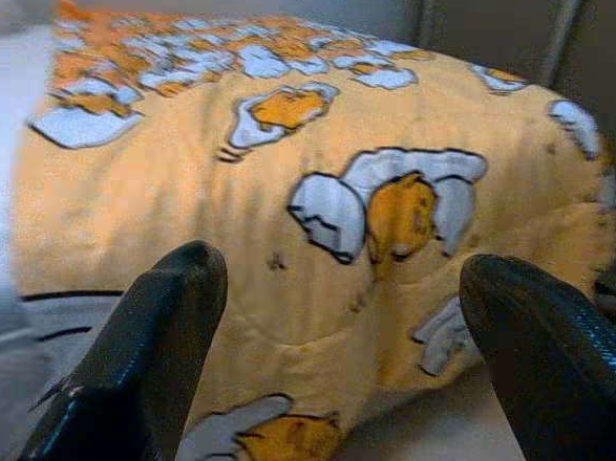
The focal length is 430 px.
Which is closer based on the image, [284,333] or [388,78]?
[284,333]

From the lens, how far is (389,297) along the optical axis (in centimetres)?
57.1

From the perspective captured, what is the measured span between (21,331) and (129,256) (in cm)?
12.0

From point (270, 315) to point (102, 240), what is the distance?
19.3 cm

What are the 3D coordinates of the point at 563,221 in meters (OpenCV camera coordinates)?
(0.436, -0.015, 0.719)

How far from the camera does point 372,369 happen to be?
604mm

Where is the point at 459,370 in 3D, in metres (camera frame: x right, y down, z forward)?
(0.248, 0.230, 0.696)

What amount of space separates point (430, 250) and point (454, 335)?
0.168m

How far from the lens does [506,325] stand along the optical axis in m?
0.083

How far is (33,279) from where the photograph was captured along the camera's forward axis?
1.262 feet

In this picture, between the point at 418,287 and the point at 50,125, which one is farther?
the point at 418,287

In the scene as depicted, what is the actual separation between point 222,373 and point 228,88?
43.4 centimetres

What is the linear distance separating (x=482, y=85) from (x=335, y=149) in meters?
0.389

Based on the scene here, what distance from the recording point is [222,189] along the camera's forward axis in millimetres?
456

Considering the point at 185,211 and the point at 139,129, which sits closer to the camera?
the point at 185,211

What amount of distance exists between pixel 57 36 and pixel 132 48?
0.295 m

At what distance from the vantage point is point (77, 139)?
0.484 metres

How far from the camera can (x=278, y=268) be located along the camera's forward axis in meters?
0.477

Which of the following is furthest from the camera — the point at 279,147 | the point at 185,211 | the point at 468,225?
the point at 468,225

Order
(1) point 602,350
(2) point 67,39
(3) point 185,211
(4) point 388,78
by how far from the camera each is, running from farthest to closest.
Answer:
(2) point 67,39
(4) point 388,78
(3) point 185,211
(1) point 602,350

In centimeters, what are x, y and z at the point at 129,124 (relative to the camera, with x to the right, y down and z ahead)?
(-22.3, -13.3, 52.7)

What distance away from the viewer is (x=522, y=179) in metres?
0.641

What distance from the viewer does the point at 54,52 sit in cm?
91.7
